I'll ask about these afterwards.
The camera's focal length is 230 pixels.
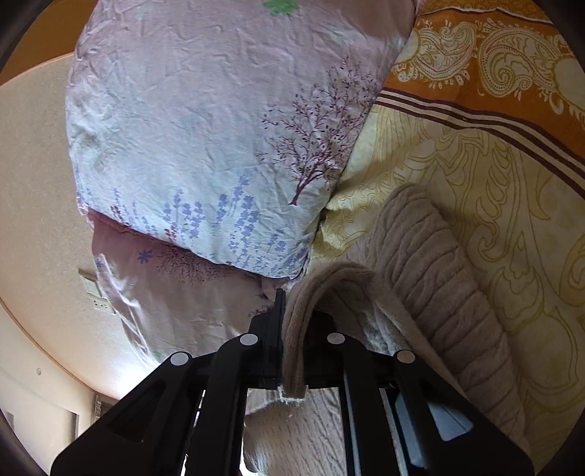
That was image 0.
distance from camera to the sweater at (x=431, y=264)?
9.0 cm
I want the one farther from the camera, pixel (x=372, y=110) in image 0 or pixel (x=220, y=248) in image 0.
pixel (x=220, y=248) in image 0
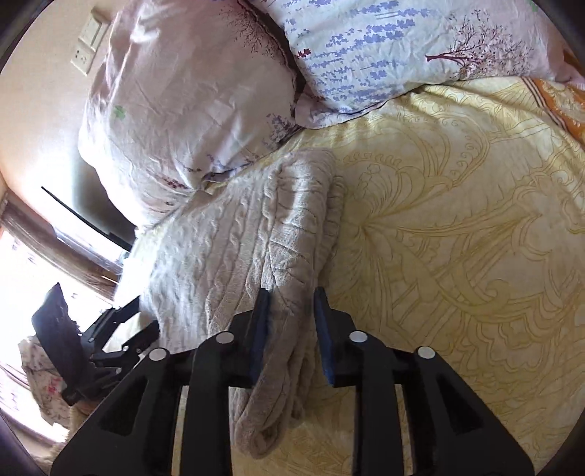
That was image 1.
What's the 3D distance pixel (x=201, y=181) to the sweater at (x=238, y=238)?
20.0 cm
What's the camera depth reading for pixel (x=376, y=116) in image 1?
16.7 cm
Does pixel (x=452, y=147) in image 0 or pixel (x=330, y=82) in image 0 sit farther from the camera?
pixel (x=330, y=82) in image 0
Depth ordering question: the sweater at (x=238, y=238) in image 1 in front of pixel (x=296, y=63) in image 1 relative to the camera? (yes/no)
yes
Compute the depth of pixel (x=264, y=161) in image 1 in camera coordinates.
25.4 cm
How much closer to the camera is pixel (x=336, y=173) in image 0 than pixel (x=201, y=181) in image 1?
9.6 cm
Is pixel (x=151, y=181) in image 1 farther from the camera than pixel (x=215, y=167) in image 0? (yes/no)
yes
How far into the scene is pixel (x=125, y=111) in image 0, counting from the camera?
13.2 cm
